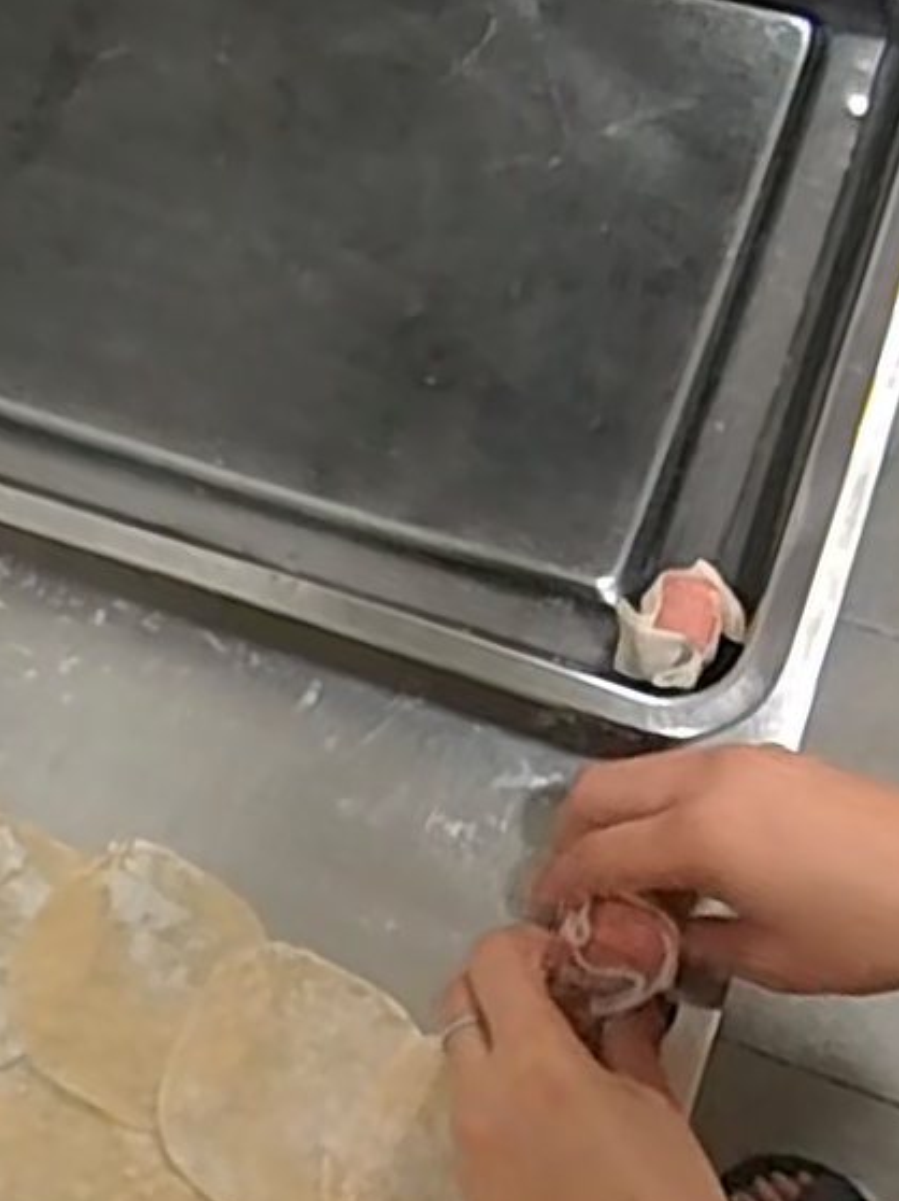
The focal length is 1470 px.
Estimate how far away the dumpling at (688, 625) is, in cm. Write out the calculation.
Edge pixels: (617, 622), (747, 622)
Real size ~ 4.3 cm
Size in pixels = 747 - 617 = 130 px
Depth = focal length * real size / size in pixels = 1470 * 4.3 / 130 = 48.6 cm
